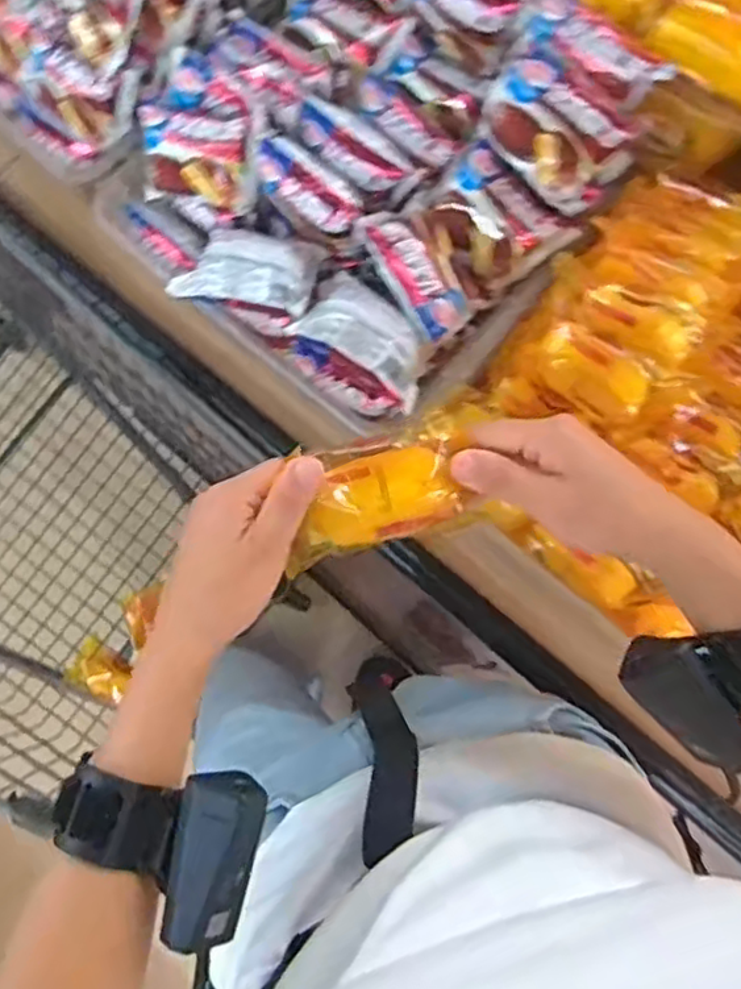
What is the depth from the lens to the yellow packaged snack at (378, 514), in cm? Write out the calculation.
Edges: (289, 559), (470, 497)
True size parallel to the image plane ≈ 9.5 cm
Size in pixels = √((470 − 289)² + (559 − 497)²) = 191 px
Focal length ≈ 780 px
Depth = focal length × true size / size in pixels = 780 × 9.5 / 191 = 38.8 cm
